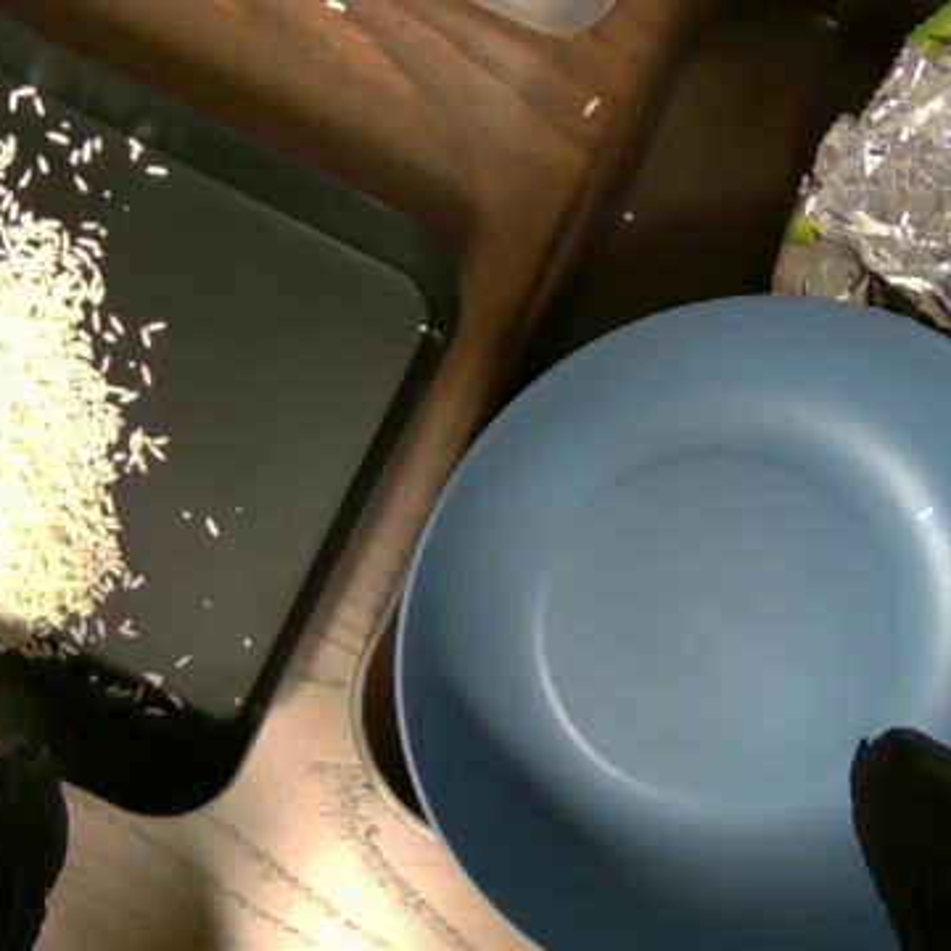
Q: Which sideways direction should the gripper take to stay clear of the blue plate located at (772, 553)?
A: left
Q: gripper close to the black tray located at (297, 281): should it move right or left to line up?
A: left
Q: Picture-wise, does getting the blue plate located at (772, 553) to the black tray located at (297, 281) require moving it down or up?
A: up
